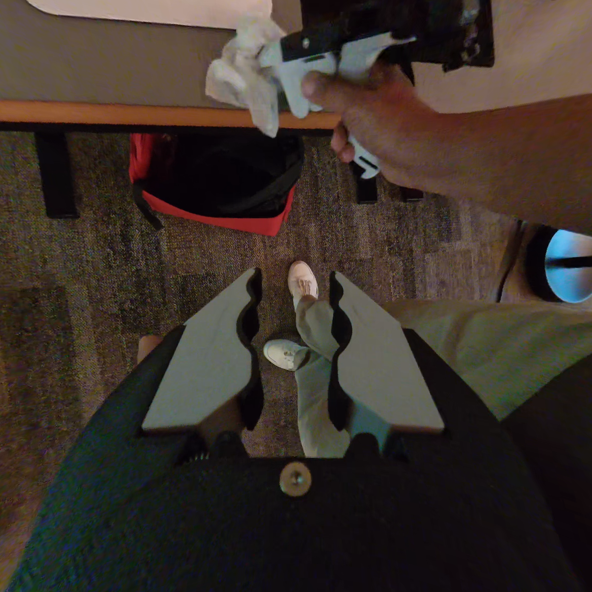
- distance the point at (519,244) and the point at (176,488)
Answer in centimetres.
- About 164.5 centimeters
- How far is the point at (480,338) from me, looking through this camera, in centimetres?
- About 29.5 centimeters
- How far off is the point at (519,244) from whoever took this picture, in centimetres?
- About 125.1 centimeters
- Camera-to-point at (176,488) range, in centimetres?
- About 4.9 centimeters
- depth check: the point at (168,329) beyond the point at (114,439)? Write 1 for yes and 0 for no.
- 1
